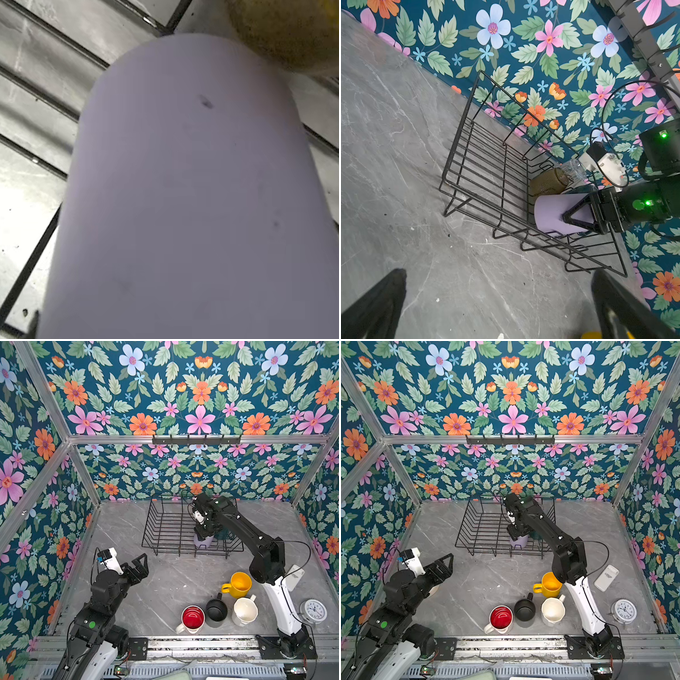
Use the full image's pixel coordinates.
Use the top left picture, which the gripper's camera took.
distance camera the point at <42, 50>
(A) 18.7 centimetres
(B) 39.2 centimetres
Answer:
A
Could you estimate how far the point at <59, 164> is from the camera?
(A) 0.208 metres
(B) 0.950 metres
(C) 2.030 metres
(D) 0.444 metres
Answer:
A
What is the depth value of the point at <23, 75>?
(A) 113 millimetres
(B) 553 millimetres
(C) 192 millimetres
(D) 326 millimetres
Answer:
C
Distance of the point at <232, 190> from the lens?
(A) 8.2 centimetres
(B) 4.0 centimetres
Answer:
A
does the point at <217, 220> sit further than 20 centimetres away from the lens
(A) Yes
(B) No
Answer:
B
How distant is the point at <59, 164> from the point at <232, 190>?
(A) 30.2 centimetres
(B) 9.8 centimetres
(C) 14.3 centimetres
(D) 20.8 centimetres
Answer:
C
